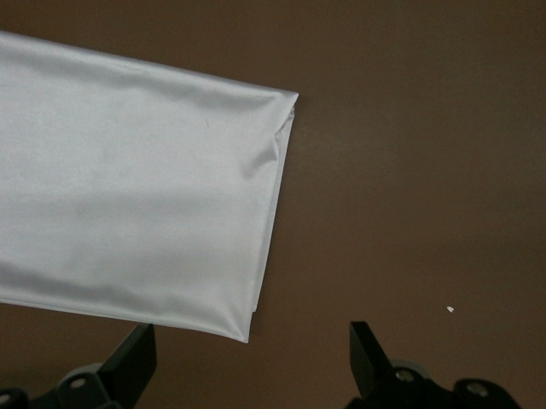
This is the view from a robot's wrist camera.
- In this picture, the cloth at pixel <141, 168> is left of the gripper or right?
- left
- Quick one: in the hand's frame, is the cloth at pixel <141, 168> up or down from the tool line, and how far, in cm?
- up: 7.7 centimetres
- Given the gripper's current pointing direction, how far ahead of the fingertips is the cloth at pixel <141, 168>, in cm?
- roughly 28.8 centimetres
